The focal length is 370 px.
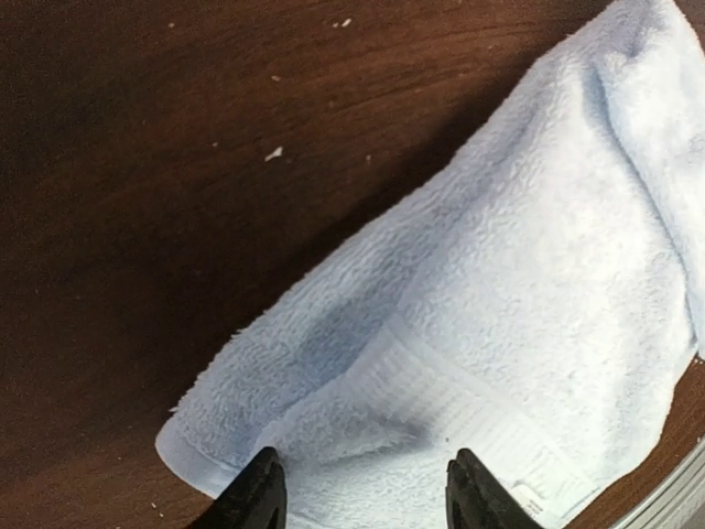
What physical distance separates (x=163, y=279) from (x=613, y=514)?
28.7cm

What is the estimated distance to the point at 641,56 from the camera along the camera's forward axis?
10.2cm

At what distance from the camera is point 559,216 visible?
0.11m

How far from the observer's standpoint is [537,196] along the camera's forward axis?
0.340ft

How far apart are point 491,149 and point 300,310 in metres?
0.07

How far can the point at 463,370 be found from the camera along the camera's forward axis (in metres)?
0.11

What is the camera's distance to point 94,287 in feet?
0.31

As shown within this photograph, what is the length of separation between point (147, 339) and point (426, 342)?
86 millimetres

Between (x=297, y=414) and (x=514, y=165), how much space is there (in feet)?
0.32

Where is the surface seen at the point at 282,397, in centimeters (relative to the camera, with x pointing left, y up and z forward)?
(2.3, -3.5, 10.0)

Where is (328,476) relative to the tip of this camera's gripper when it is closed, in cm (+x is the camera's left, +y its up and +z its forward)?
(1.1, -0.8, 0.8)

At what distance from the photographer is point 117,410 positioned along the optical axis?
10.3 centimetres

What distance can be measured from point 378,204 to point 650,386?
5.99 inches

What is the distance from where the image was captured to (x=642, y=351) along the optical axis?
13.1cm

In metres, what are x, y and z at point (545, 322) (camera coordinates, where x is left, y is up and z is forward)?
(-0.062, -0.016, 0.113)

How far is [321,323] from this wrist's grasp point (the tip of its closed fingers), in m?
0.04

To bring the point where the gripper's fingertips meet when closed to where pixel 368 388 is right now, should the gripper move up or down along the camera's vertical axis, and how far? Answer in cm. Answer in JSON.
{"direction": "up", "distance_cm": 2.2}

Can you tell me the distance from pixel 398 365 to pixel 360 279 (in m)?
0.03

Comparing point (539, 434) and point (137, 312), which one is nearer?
point (137, 312)

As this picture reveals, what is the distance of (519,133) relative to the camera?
0.336 feet

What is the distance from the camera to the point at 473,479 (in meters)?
0.07

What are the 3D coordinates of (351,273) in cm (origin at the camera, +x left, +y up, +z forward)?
(0.3, 0.0, 10.2)

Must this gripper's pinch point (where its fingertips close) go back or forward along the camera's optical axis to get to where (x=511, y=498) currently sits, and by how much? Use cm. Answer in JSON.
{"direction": "back", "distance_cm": 2.8}

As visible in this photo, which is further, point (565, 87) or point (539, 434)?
point (539, 434)

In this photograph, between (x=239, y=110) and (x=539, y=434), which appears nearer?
(x=239, y=110)
